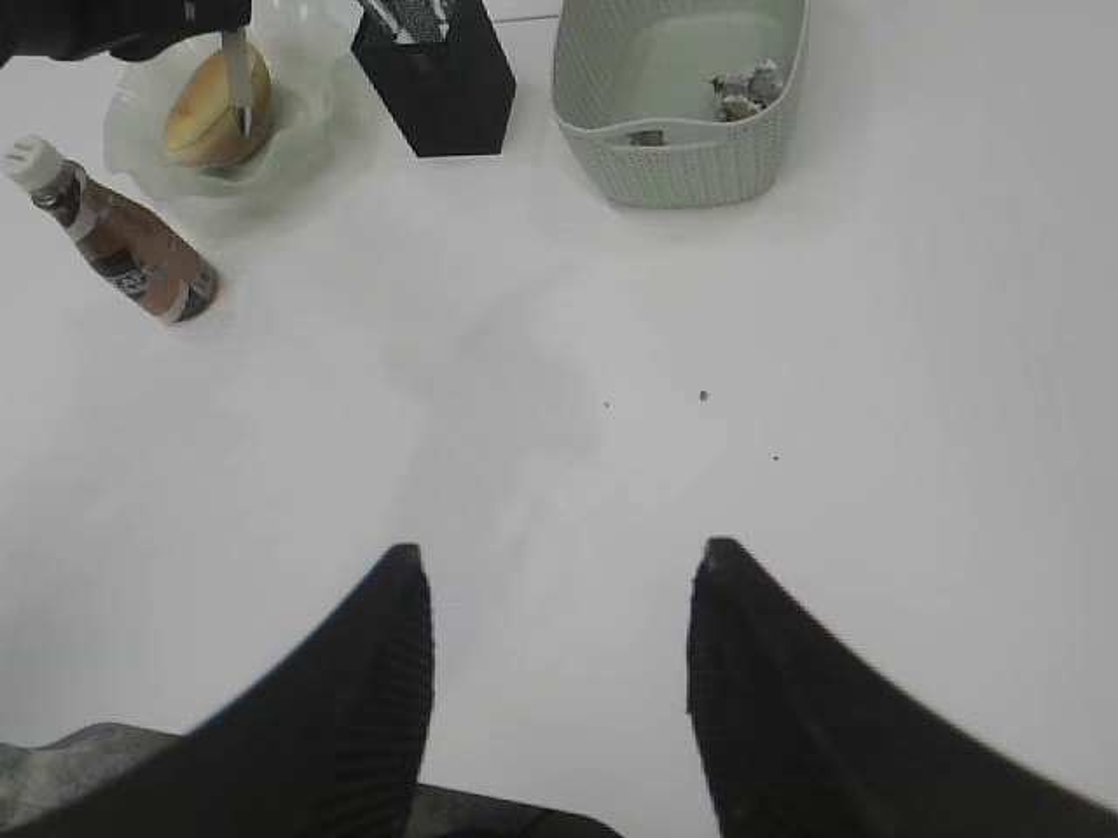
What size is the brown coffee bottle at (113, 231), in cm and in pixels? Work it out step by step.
Real size ~ 16.9 cm
Edges: (14, 143), (202, 311)
Size in pixels = sqrt((202 - 14)**2 + (311 - 143)**2) = 252 px
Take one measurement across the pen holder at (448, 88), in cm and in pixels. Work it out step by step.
Real size ~ 10.4 cm
Edges: (378, 90), (510, 72)
Size in pixels = sqrt((510 - 378)**2 + (90 - 72)**2) = 133 px
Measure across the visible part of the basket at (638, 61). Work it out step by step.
Real size ~ 15.0 cm
Edges: (554, 103), (795, 103)
Size in pixels = 795 - 554 = 241 px
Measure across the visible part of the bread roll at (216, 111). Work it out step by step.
Real size ~ 9.1 cm
Edges: (216, 53), (216, 164)
Size in pixels = 164 - 53 = 111 px
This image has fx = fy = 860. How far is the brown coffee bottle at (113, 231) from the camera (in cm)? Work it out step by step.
Depth = focal length * real size / size in pixels = 860 * 16.9 / 252 = 57.7 cm
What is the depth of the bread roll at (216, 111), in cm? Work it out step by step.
Depth = focal length * real size / size in pixels = 860 * 9.1 / 111 = 70.5 cm
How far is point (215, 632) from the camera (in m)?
0.541
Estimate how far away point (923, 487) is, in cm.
46.3
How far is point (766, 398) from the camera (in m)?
0.510
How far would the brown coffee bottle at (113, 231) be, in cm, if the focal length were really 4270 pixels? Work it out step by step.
Depth = focal length * real size / size in pixels = 4270 * 16.9 / 252 = 286.4 cm
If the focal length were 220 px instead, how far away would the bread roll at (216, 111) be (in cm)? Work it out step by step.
Depth = focal length * real size / size in pixels = 220 * 9.1 / 111 = 18.0 cm
